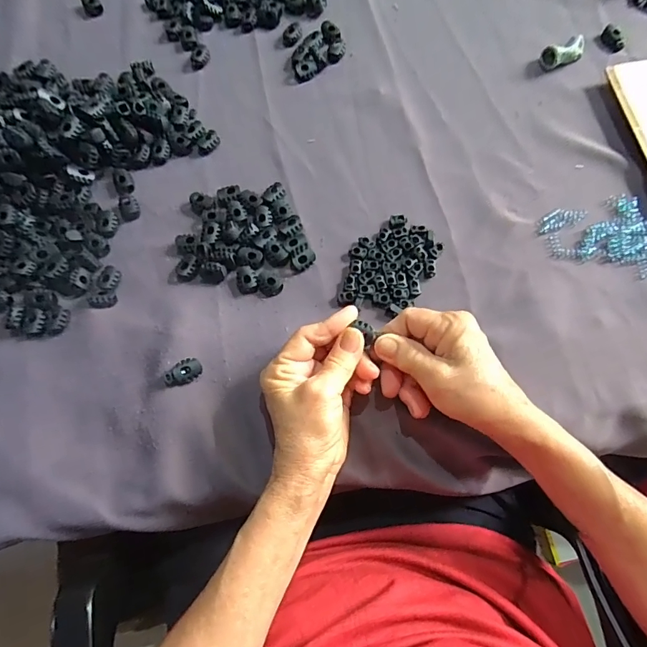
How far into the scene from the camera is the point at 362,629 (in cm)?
25.5

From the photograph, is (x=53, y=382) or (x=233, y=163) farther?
(x=233, y=163)

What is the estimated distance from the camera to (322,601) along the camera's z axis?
28.0cm

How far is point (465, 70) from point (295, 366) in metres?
0.367

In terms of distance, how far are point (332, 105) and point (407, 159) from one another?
97mm

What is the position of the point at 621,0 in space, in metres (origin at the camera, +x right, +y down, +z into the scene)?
(0.328, -0.352, 0.480)

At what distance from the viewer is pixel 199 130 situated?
1.427ft

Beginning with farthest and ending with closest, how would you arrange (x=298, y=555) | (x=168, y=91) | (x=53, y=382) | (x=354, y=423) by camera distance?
(x=168, y=91) → (x=53, y=382) → (x=354, y=423) → (x=298, y=555)

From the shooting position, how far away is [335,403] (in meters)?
0.278

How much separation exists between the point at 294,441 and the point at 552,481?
177 millimetres

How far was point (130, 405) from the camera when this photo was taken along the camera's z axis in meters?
0.340

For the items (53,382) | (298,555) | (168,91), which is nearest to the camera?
(298,555)

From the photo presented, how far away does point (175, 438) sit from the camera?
323 millimetres

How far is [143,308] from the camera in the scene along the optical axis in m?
0.371

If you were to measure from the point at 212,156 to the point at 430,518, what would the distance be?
1.326ft

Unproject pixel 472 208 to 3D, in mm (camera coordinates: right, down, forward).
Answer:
(138, -104, 392)

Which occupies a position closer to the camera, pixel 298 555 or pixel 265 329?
pixel 298 555

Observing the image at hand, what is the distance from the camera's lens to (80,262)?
1.269 feet

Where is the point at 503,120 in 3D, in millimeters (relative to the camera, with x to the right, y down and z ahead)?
(179, -197, 427)

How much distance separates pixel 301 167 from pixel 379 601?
1.213 ft

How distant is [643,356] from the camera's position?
323mm

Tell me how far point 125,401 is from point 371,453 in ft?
0.645
